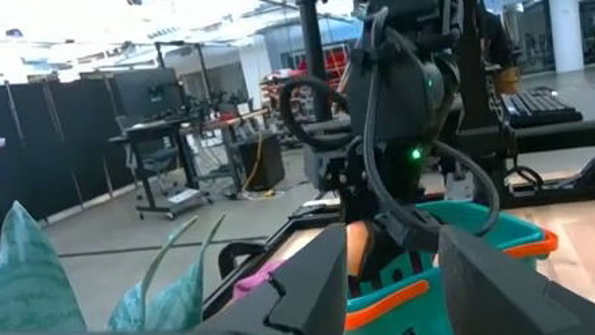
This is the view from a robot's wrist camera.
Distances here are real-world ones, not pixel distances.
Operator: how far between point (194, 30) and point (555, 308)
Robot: about 5.61 metres
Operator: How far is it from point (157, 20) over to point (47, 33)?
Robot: about 1.12 metres
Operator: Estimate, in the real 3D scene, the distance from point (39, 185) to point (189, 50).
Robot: about 2.10 metres
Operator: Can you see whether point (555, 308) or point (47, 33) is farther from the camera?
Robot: point (47, 33)
